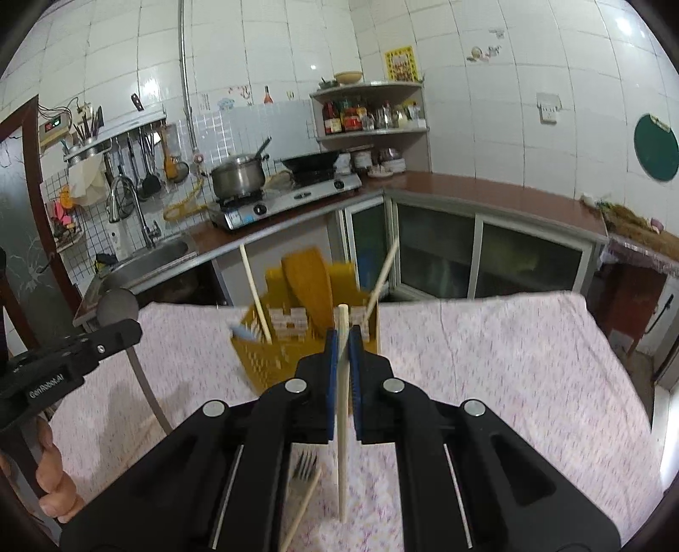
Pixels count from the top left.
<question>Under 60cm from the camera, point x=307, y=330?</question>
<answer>Yes</answer>
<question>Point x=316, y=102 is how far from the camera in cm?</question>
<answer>151.0cm</answer>
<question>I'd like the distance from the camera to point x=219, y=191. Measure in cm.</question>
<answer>103.4cm</answer>
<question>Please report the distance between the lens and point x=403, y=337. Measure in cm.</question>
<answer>39.1cm</answer>
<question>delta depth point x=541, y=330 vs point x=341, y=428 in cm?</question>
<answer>22.5cm</answer>
